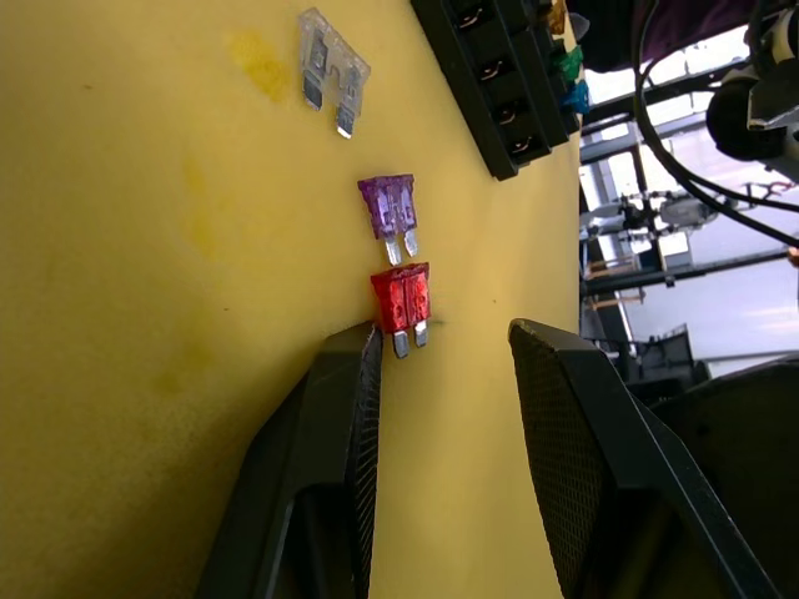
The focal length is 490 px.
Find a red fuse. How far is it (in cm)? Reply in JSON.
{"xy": [401, 287], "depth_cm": 10.1}
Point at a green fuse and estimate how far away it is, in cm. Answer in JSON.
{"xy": [569, 63], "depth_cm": 16.4}
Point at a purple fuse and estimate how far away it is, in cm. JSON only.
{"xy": [387, 194], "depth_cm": 10.6}
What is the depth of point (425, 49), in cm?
14.7
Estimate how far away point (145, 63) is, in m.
0.063
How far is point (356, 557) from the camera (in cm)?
6.2
